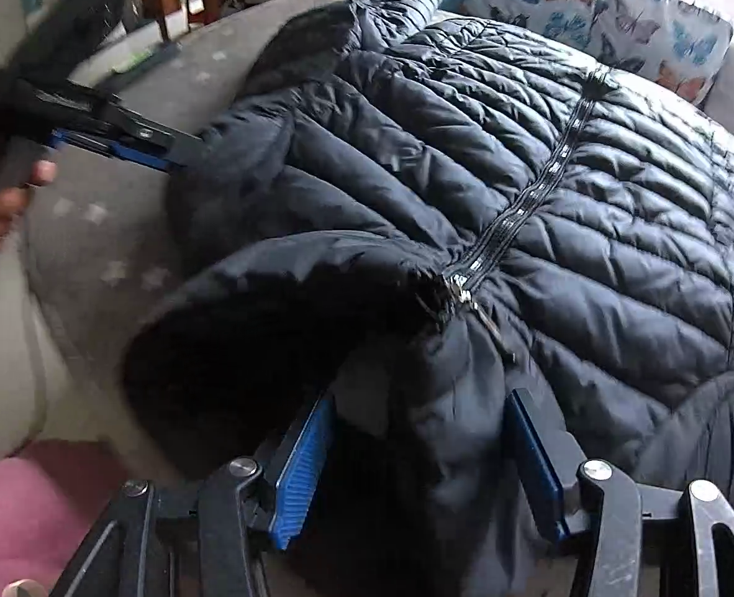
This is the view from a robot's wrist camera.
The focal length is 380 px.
Input: Looking at this photo, is pixel x=528, y=455 or pixel x=323, y=543 farther from where the picture was taken? Format: JSON
Output: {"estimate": "pixel x=323, y=543"}
Input: I'd like the distance from the camera to pixel x=469, y=381. (in millimetres) Format: JSON
Output: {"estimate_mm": 103}
Input: What's the depth of pixel x=341, y=594 in this frame in millimetres? Format: JSON
Output: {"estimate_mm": 123}
Input: quick q: pixel x=493, y=111 farther from cam than pixel x=574, y=15? Format: JSON
Output: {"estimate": false}
Input: Estimate how far from the lens pixel x=658, y=501 is. (in millimetres) Format: JSON
Output: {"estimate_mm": 54}
Input: Calculate the distance from pixel x=469, y=381 to pixel x=658, y=501. (in millimetres) Format: JSON
Output: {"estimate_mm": 62}
